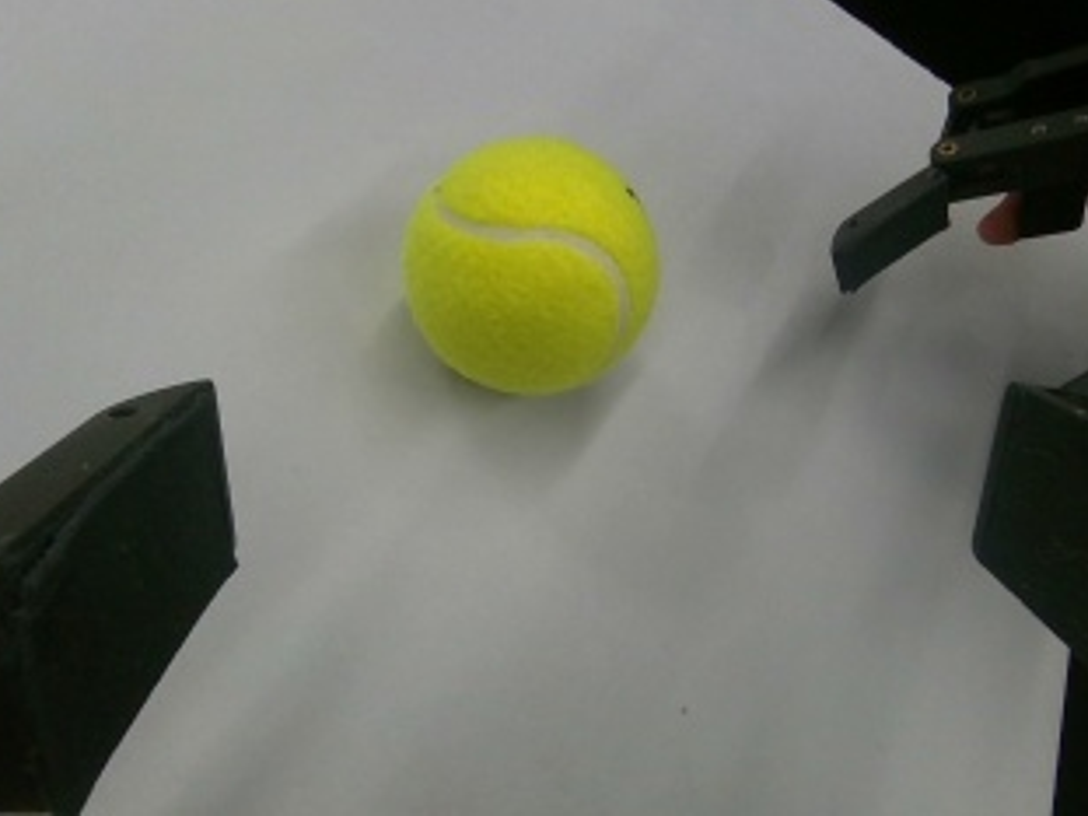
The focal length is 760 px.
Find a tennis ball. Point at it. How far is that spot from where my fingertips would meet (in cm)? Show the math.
Where the fingertips would meet: at (589, 409), depth ≈ 11.2 cm
Tennis ball: at (530, 250), depth ≈ 17.0 cm
Forward = object depth - fingertip depth = 17.0 - 11.2 = 5.8 cm
Right of the fingertips ≈ -0.8 cm
Down from the fingertips ≈ -3.5 cm
Straight-line distance = √(forward² + right² + down²) = √(5.8² + (-0.8)² + (-3.5)²) = 6.8 cm
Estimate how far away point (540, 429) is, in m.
0.221
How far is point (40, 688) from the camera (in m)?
0.061
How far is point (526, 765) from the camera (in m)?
0.179
